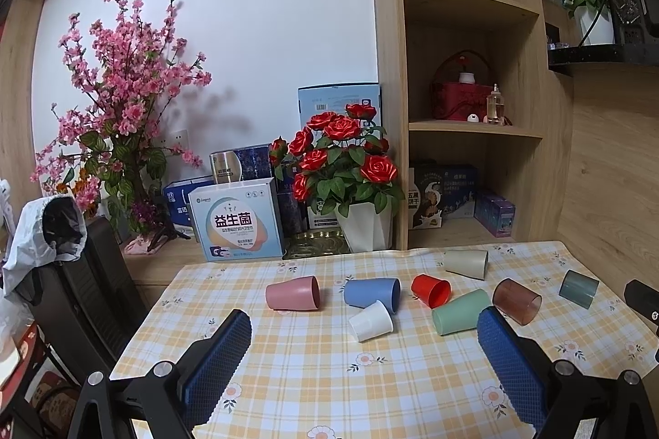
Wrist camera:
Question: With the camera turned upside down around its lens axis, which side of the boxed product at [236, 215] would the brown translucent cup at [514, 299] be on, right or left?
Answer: left

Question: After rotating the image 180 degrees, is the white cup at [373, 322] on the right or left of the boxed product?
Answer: left

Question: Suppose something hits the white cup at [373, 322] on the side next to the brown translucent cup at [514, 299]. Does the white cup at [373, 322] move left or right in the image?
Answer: left

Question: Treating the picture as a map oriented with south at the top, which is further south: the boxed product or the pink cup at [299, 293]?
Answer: the boxed product

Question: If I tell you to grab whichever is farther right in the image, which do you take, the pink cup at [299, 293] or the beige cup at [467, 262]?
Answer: the beige cup

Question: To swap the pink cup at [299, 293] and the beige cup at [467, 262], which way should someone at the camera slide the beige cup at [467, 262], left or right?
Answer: left

